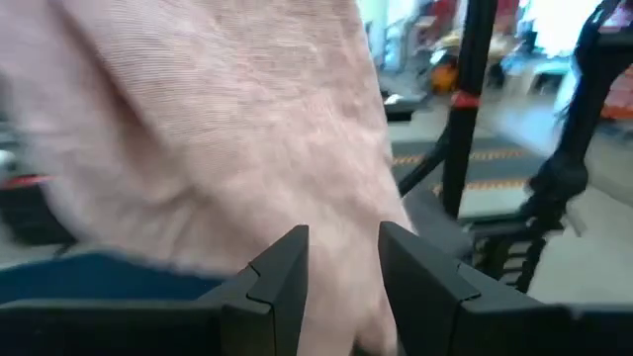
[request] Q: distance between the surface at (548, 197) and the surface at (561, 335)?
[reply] 78.2 cm
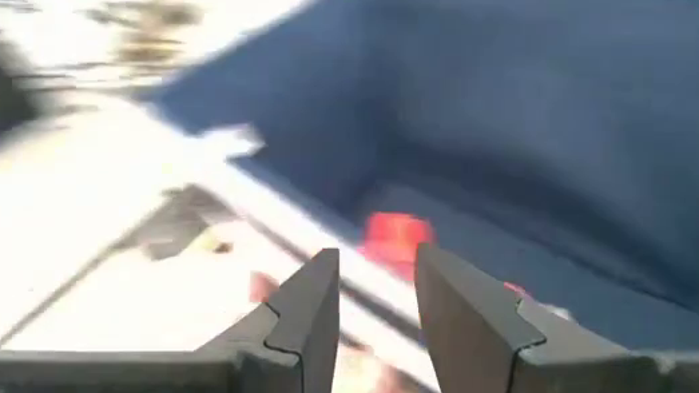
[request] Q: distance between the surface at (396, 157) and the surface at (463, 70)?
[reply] 12.8 cm
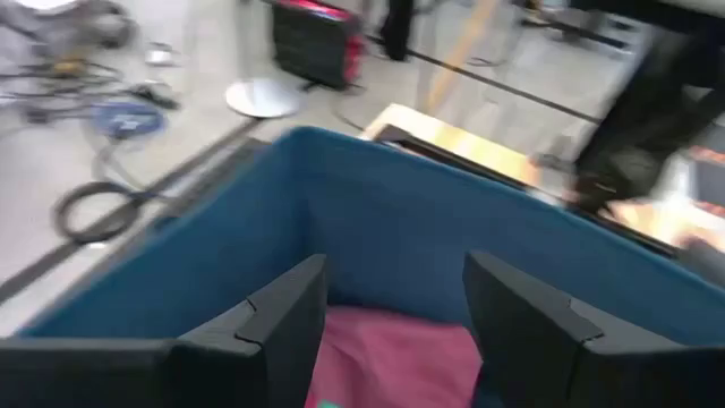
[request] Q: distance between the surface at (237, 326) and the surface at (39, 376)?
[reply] 3.0 cm
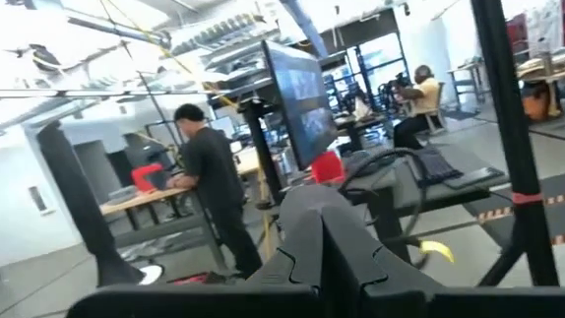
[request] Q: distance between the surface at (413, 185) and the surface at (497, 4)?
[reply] 73.9 cm
